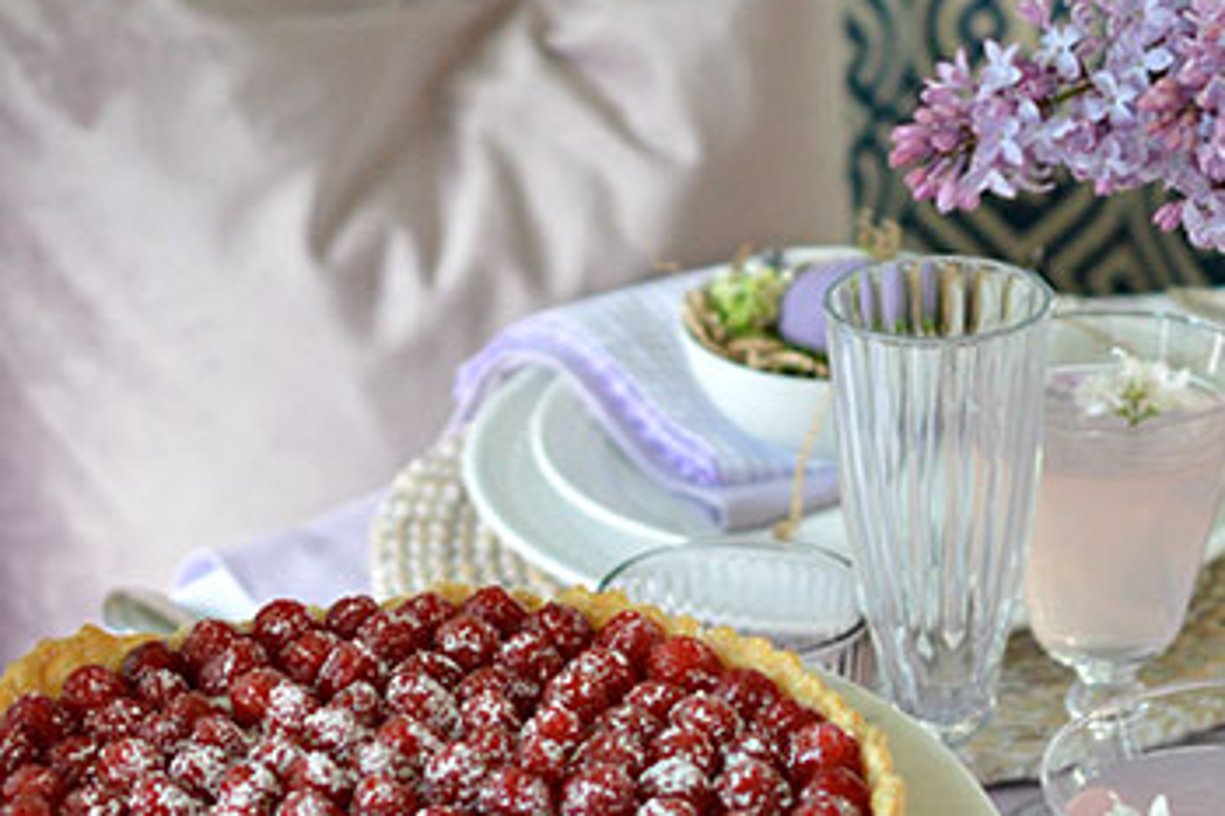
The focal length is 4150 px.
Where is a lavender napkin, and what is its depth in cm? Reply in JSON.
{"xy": [649, 400], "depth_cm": 147.2}
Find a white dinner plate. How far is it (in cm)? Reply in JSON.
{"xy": [631, 509], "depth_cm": 144.0}
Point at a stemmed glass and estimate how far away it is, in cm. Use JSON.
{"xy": [939, 488], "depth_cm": 121.1}
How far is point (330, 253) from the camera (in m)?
1.744
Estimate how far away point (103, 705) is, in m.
1.132
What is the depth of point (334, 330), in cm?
175.0
